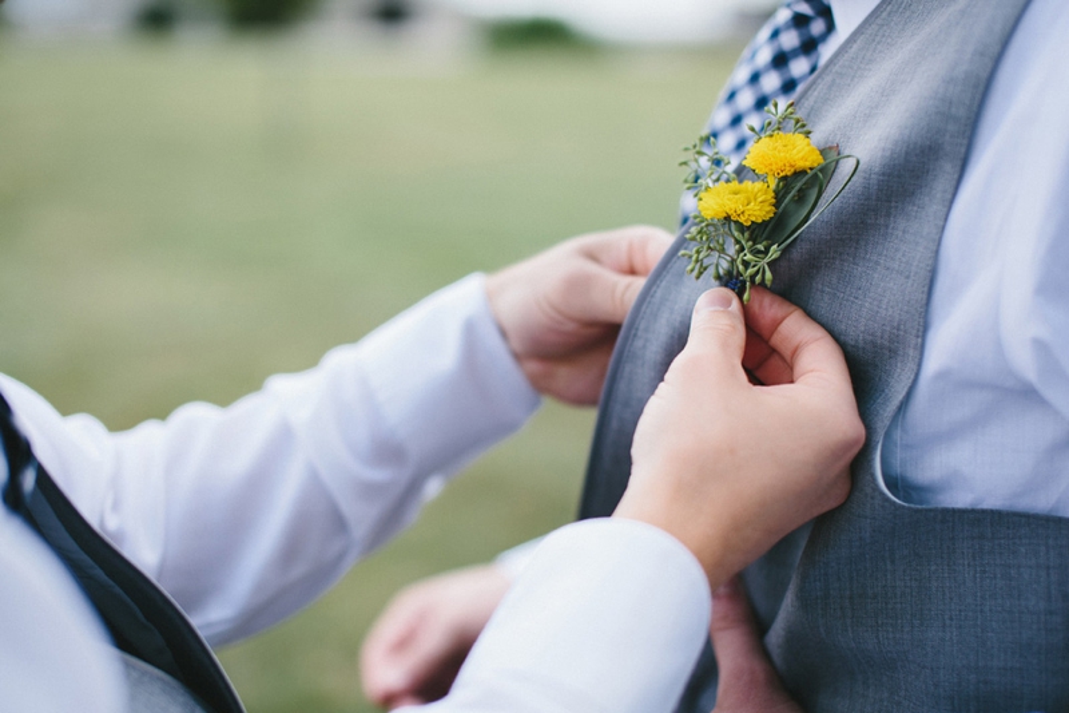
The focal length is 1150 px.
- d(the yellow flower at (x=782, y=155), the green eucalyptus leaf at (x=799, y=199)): 0.025m
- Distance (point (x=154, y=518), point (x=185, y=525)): 0.019m
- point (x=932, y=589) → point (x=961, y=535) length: 0.029m
